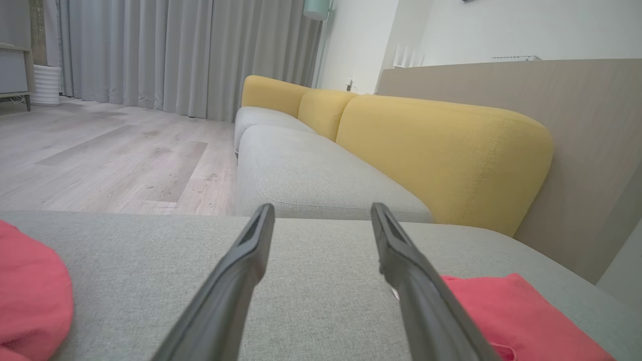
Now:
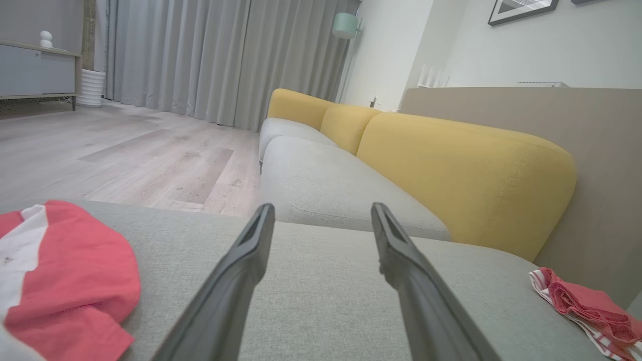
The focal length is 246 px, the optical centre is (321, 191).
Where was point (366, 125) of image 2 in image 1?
[343, 109]
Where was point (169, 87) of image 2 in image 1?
[133, 80]
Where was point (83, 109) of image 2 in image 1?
[39, 108]
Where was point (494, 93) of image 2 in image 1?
[469, 70]
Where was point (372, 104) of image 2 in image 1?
[348, 87]
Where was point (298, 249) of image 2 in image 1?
[271, 247]
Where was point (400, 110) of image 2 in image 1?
[377, 92]
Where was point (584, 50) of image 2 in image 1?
[555, 23]
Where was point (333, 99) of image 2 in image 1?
[309, 84]
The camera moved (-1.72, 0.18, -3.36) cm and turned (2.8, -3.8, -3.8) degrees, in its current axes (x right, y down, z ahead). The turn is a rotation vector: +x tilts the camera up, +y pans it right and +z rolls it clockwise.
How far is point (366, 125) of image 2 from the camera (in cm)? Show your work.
In image 1: (343, 109)
Lens distortion: small
With the camera's turn undone = (343, 109) rotated by (-2.8, 3.8, 3.8) degrees = (364, 124)
Shift in x = 364 − 366 = -2 px, too small to triangulate
Depth by eye ≈ 171.0 cm
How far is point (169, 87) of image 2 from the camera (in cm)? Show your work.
In image 1: (133, 80)
Lens distortion: small
With the camera's turn undone = (133, 80) rotated by (-2.8, 3.8, 3.8) degrees = (168, 88)
Shift in x = 168 − 169 = -1 px, too small to triangulate
Depth by eye ≈ 312.0 cm
